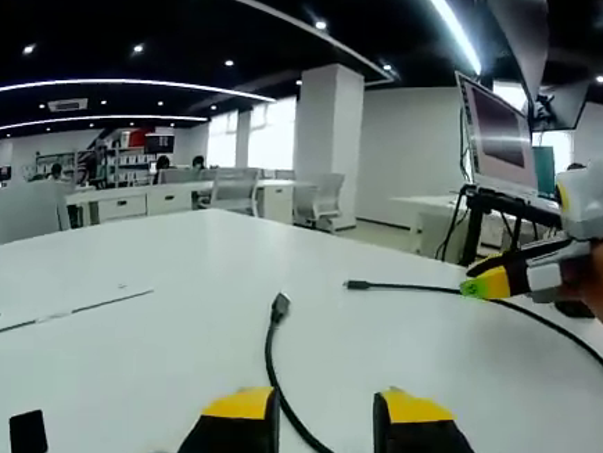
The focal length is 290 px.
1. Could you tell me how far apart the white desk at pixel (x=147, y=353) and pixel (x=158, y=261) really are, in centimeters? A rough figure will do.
roughly 27cm
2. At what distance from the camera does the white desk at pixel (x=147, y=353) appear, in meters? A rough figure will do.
roughly 0.21m
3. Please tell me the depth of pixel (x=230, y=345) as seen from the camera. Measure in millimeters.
roughly 243mm
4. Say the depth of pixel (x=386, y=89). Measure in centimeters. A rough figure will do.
roughly 485cm
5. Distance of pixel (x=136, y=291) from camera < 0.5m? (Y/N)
Y
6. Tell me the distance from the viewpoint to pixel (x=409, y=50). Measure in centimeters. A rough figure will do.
roughly 335cm
